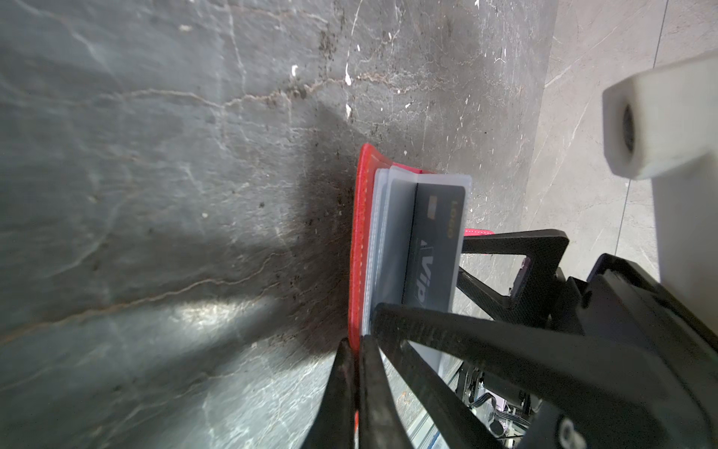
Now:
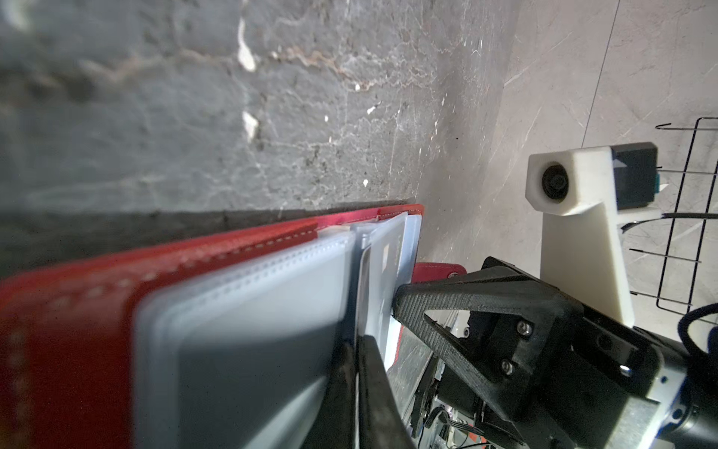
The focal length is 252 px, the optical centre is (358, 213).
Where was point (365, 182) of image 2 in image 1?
[405, 152]
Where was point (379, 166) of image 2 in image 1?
[414, 143]
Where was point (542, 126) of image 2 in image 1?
[591, 123]
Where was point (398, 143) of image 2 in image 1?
[428, 129]
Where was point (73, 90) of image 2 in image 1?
[302, 95]
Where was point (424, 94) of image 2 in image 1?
[448, 95]
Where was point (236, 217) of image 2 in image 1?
[341, 154]
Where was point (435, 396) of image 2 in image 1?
[481, 382]
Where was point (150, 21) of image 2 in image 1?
[320, 69]
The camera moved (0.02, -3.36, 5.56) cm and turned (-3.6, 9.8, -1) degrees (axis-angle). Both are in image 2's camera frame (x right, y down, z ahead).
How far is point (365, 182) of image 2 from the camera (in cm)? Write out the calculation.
Match in image 1: (405, 152)
Lens distortion: small
With the camera's turn undone = (405, 152) rotated by (3.6, -9.8, 1) degrees = (363, 137)
Disparity in y = 137 - 182 = -45 px
Pixels from centre = 137 - 213 = -76 px
Depth = (focal length * move down - pixels from centre * move ahead) / disparity = (252 * (-3.36) - (-76) * 5.56) / (-45) = (-846.72 - (-422.56)) / (-45) = -424.16 / (-45) = 9.4 cm
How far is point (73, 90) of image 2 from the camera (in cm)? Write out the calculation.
Match in image 1: (302, 95)
Lens distortion: small, but non-square pixels can throw off triangulation
Depth by eye: about 3.2 cm
